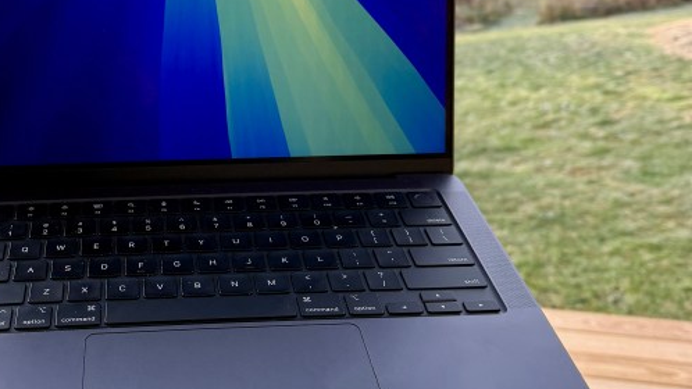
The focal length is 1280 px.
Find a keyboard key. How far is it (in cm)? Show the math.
Location: (200, 310)
Endpoints: (106, 314), (295, 306)
Apparent size = sqrt((295 - 106)^2 + (314 - 306)^2) = 189 px
Real size ≈ 9.4 cm
Depth = focal length * real size / apparent size = 1280 * 9.4 / 189 = 63.7 cm
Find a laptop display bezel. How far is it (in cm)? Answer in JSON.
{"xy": [188, 167], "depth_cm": 73.3}
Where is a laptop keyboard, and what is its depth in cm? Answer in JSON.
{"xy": [210, 261], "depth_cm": 66.5}
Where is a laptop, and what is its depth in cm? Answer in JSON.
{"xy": [206, 178], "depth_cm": 73.3}
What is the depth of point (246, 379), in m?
0.593
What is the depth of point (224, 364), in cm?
60.2
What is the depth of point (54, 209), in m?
0.707
